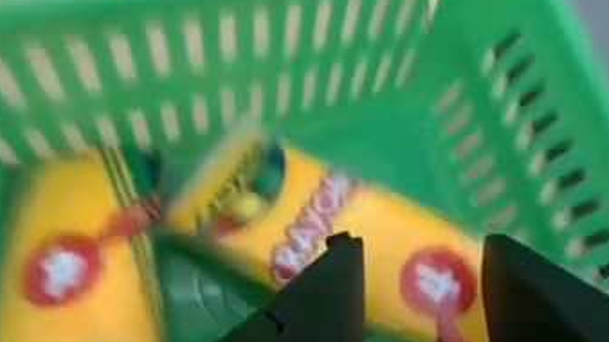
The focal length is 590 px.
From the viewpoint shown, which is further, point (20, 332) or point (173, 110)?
point (173, 110)

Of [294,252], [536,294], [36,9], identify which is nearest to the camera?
[536,294]

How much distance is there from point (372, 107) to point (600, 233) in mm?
69

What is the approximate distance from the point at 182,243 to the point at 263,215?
0.02 meters

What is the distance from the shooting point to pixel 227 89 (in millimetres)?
133

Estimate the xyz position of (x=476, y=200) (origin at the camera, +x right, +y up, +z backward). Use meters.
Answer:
(0.046, -0.008, -0.152)

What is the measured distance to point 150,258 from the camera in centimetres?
11.7

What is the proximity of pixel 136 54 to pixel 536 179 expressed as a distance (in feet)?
0.30

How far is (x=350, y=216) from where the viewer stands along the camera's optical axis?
122 millimetres

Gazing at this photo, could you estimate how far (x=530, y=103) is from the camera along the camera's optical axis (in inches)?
5.06

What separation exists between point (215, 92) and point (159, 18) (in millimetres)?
26

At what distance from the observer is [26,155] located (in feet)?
0.40

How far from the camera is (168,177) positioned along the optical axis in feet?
0.45

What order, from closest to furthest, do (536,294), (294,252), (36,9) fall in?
(536,294)
(36,9)
(294,252)

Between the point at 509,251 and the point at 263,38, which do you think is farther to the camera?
the point at 263,38

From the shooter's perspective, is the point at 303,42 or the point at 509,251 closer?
the point at 509,251

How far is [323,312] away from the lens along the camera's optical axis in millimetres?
73

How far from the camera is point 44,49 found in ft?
0.34

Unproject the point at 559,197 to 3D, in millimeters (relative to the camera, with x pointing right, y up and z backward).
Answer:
(59, -6, -128)

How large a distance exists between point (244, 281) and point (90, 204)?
0.04 meters

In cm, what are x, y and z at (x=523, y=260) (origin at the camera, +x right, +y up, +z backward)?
(3.5, -1.4, -8.9)

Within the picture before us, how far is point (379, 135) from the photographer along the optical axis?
0.534 ft
